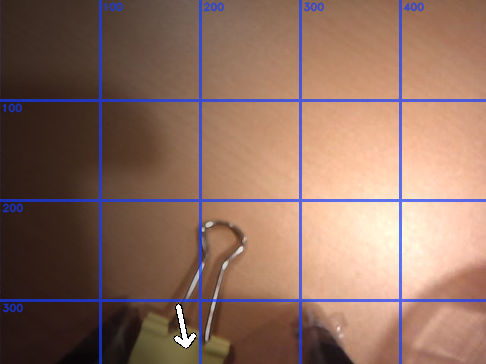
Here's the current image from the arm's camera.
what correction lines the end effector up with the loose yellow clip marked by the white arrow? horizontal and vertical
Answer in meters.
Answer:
left: 0.008 and down: 0.005
